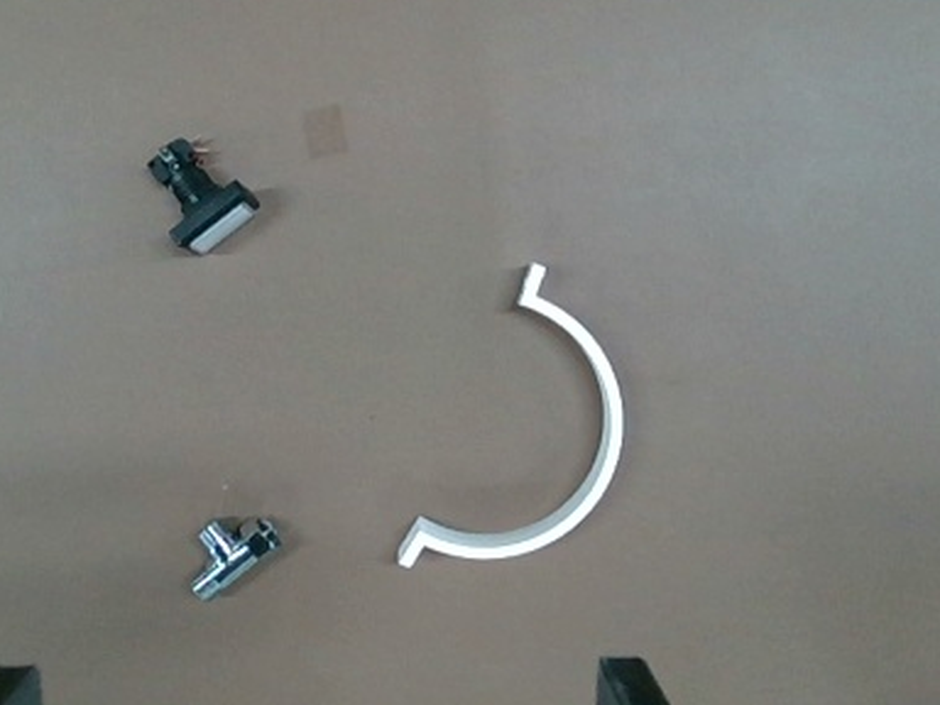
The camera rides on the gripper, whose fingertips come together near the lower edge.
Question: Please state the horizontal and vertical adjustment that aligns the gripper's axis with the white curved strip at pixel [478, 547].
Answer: Right 6.5 centimeters; down 10.3 centimeters.

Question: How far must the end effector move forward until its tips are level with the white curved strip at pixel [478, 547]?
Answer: Approx. 39.0 centimeters.

